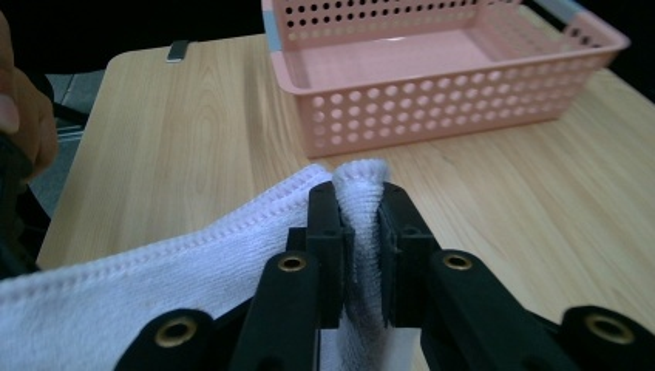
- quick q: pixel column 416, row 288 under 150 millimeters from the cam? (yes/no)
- Yes.
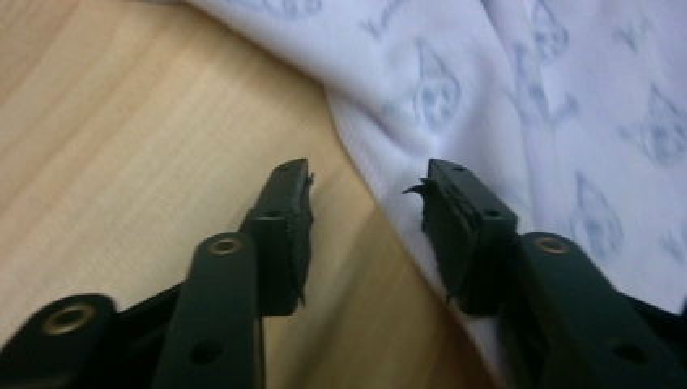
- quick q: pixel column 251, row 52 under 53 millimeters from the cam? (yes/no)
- No.
